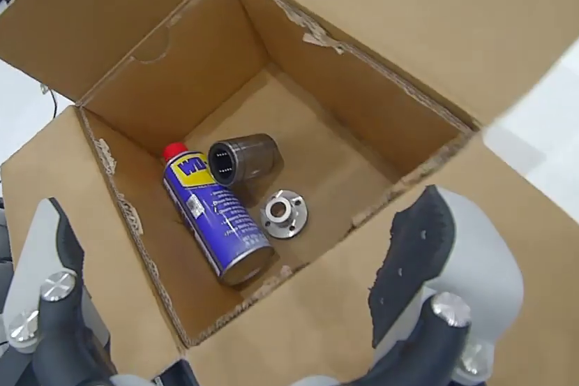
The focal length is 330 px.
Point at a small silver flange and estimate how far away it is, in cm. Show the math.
Location: (284, 213)
Edges: (268, 199), (300, 231)
Span in pixels = √((300 - 268)² + (231 - 199)²) = 45 px
Real span ≈ 5.0 cm
Distance = focal length × real span / span in pixels = 330 × 5.0 / 45 = 36.7 cm
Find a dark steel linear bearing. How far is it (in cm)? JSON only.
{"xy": [245, 158], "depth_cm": 36.0}
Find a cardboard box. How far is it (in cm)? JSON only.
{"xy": [431, 1], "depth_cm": 21.6}
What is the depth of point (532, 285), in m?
0.155
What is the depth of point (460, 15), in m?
0.204
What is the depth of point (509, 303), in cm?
7.2
